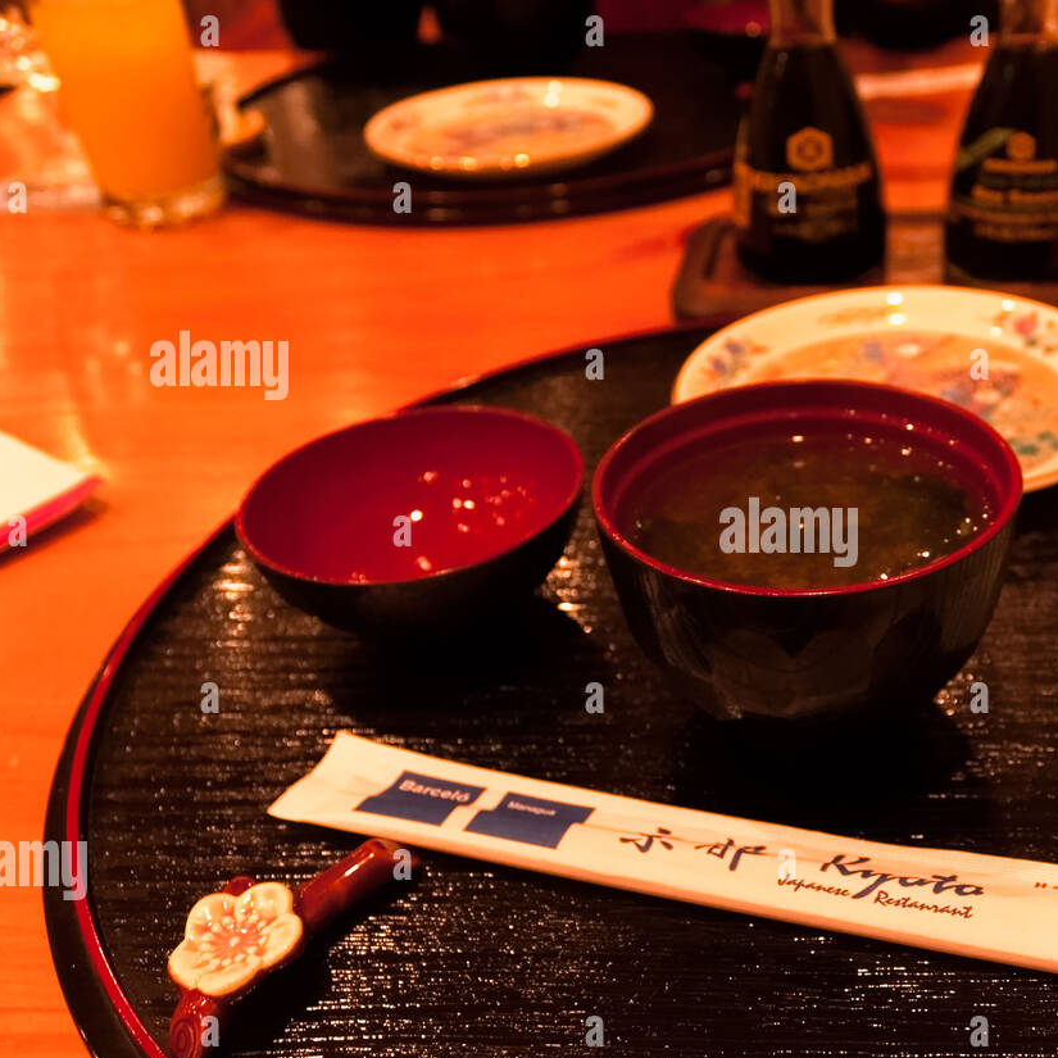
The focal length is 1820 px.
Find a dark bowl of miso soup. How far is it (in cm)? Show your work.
Position in the image: (809, 544)
Edges: (605, 554), (1012, 534)
Span in the image = √((1012 − 605)² + (554 − 534)²) = 407 px
Physical span ≈ 9.1 cm
Distance from the camera = focal length × physical span / span in the image = 1820 × 9.1 / 407 = 40.7 cm
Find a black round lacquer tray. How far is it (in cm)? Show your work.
Position in the image: (362, 184)
Edges: (222, 158), (738, 118)
Span in the image = √((738 − 222)² + (158 − 118)²) = 518 px
Physical span ≈ 22.2 cm
Distance from the camera = focal length × physical span / span in the image = 1820 × 22.2 / 518 = 78.0 cm
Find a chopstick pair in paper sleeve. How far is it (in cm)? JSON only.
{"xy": [949, 894], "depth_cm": 37.8}
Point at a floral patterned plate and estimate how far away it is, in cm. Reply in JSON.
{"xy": [948, 361], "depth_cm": 56.4}
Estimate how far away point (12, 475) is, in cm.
53.6
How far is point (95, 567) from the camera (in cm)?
51.1
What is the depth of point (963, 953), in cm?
36.9
